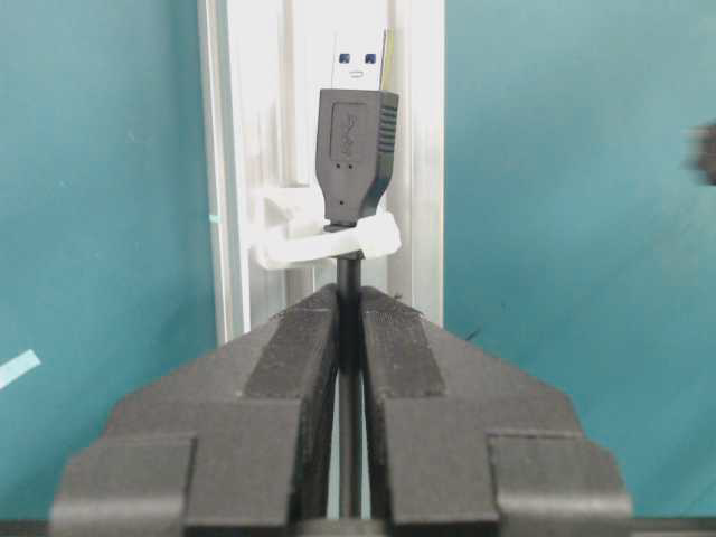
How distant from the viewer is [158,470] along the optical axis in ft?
0.233

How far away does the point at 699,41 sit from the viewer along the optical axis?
0.894ft

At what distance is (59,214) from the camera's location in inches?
7.25

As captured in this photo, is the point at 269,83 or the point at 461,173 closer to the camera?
the point at 269,83

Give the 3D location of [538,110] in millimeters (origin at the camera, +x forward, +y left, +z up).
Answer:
(245, -62, 57)

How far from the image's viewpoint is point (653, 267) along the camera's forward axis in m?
0.282

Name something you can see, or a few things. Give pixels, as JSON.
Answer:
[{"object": "white plastic ring", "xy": [324, 241]}, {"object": "thin black USB cable", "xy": [356, 145]}]

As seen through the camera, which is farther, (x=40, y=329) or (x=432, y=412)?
(x=40, y=329)

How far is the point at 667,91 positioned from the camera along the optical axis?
0.270m

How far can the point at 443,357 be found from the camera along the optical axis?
0.340ft

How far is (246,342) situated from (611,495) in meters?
0.061

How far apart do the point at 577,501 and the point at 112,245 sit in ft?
0.498

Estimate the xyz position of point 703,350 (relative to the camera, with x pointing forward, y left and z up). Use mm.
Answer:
(302, -145, -30)

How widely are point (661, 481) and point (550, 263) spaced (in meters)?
0.117

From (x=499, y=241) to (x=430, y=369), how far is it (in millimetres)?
156

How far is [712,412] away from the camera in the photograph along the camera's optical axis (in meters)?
0.311

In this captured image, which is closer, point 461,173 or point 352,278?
point 352,278

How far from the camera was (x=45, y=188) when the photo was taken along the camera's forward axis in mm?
182
